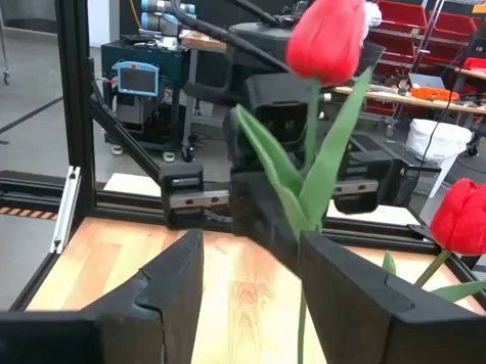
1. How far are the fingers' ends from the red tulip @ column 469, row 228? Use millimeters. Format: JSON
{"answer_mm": 154}
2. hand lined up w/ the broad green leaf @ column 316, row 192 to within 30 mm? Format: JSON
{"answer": false}
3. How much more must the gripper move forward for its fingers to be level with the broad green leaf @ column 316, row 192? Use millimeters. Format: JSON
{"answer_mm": 71}
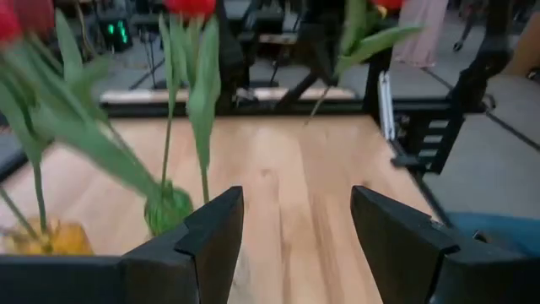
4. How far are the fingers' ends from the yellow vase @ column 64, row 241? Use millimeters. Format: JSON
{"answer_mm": 290}
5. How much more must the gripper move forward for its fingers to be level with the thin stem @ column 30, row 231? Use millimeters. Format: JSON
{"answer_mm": 127}
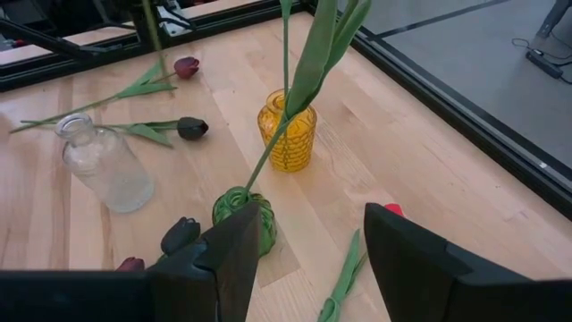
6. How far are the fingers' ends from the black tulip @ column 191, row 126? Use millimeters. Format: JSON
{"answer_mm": 350}
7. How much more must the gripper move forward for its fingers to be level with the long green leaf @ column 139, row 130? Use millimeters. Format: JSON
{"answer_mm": 344}
